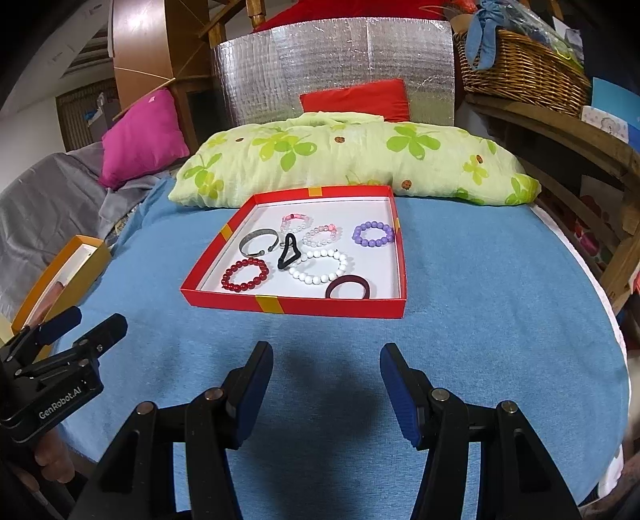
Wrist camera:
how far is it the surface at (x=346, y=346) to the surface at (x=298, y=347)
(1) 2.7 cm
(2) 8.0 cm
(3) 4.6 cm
3
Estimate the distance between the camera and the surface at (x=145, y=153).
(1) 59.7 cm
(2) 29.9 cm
1
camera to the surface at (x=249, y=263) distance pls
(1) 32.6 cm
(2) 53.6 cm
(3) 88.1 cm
1
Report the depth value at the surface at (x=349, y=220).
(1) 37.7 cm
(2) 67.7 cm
1
